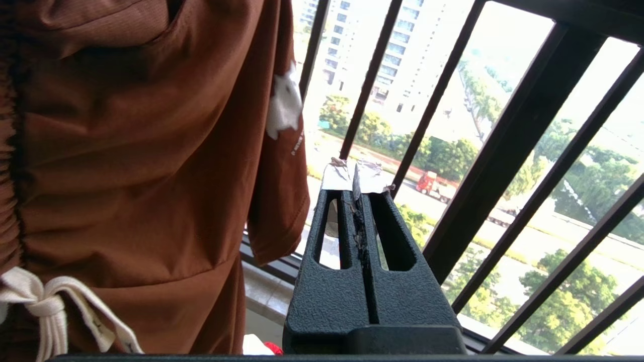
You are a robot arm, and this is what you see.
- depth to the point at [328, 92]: 26.7 inches
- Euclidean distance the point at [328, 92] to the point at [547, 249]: 21.3 inches
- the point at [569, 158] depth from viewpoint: 22.0 inches
